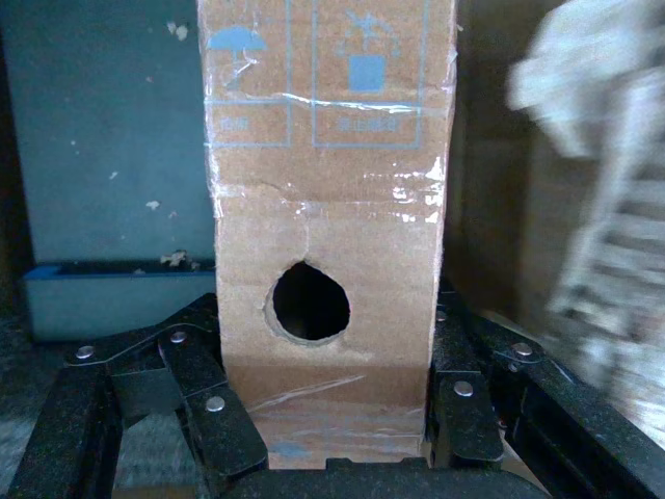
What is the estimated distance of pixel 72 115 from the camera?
0.897 ft

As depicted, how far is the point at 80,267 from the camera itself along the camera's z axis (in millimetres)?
295

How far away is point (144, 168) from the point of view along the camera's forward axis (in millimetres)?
285

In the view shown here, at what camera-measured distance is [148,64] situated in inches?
10.63

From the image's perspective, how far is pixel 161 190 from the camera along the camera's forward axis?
29.0 centimetres

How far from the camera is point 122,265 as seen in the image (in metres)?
0.297

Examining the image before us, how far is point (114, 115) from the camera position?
275 mm
